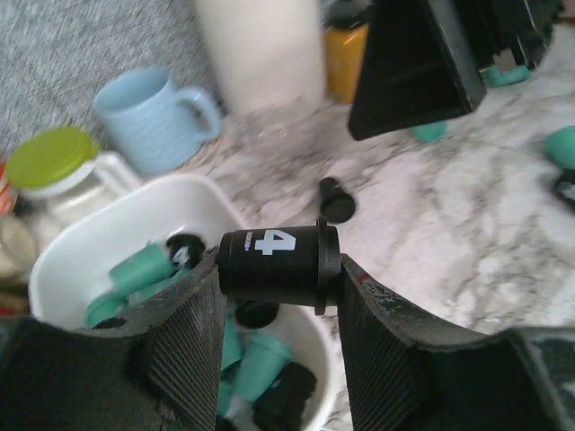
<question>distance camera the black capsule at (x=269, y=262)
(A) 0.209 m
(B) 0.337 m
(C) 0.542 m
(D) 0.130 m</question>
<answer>(D) 0.130 m</answer>
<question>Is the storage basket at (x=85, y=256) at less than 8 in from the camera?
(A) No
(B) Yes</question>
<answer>(A) No</answer>
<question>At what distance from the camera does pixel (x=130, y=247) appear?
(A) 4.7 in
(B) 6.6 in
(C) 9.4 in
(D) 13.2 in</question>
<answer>(D) 13.2 in</answer>
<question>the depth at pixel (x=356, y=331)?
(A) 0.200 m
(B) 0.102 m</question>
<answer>(B) 0.102 m</answer>
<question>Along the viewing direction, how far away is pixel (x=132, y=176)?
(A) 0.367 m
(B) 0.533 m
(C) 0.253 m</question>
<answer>(A) 0.367 m</answer>
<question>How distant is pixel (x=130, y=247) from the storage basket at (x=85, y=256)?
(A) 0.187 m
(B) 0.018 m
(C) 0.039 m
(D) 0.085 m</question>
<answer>(C) 0.039 m</answer>
